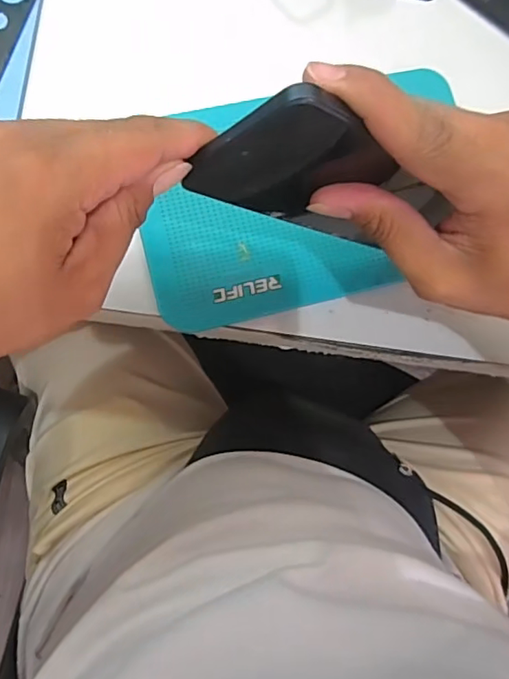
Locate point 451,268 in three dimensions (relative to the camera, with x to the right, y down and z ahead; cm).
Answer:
(8.3, -3.1, 23.7)

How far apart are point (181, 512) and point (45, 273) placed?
23.7 centimetres

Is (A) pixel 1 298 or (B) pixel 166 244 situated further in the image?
(B) pixel 166 244

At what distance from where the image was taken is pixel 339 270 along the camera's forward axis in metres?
0.347

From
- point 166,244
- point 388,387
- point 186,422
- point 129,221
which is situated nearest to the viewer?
point 129,221

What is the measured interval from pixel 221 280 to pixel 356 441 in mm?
191

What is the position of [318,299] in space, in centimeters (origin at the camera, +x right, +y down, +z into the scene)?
(4.0, -2.7, 34.8)

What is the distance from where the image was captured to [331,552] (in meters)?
0.298

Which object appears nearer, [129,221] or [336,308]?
[129,221]

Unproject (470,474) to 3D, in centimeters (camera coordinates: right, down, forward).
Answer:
(19.2, 11.8, 52.4)

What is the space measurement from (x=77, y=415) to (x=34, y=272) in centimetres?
33.6

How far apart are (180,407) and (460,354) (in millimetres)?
258

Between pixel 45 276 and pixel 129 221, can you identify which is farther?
pixel 129 221

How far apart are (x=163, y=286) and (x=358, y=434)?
21.5cm

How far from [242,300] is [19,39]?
0.219 meters

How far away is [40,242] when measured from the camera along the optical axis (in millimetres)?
167

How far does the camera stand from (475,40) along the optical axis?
1.254 feet

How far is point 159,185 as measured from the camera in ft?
0.694

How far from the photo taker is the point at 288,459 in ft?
1.369

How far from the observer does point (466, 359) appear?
0.373m

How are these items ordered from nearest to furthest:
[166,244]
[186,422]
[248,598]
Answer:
[248,598]
[166,244]
[186,422]

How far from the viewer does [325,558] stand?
0.293 meters

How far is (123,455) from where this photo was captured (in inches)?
19.17
